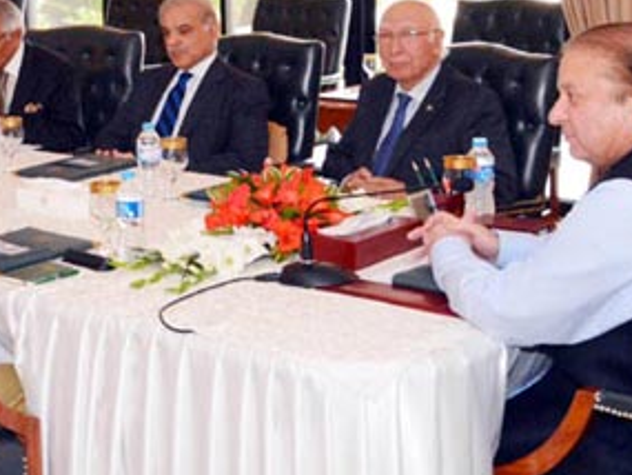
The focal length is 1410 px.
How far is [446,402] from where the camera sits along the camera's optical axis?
2372 millimetres

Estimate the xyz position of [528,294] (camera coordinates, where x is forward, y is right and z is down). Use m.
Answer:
(2.40, 0.35, 0.09)

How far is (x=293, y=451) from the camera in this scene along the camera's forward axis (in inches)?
94.0

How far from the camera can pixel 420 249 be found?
3.16m

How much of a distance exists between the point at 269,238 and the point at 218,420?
659 millimetres

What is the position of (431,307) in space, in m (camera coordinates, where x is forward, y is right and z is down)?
(2.66, 0.21, 0.13)

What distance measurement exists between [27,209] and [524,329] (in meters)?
1.65

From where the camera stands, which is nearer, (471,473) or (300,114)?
(471,473)

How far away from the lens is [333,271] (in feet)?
9.34

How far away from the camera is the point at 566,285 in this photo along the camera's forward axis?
2376 mm

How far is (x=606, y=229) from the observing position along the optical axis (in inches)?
92.6

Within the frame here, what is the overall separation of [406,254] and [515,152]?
1367 mm

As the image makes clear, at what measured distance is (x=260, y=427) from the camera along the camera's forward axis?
2428 millimetres

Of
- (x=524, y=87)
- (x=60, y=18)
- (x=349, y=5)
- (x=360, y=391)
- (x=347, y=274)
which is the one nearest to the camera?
(x=360, y=391)

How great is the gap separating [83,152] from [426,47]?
4.44 ft

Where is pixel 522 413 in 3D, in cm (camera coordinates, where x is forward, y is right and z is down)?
(261, 37, 32)

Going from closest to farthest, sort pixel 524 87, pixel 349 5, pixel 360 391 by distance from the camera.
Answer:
pixel 360 391 → pixel 524 87 → pixel 349 5

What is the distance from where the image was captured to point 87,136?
5.47 m

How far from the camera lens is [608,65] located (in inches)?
98.8

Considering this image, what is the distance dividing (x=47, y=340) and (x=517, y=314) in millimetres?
947

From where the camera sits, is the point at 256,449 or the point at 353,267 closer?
the point at 256,449

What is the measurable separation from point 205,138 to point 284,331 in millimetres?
2288

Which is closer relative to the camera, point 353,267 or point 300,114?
point 353,267
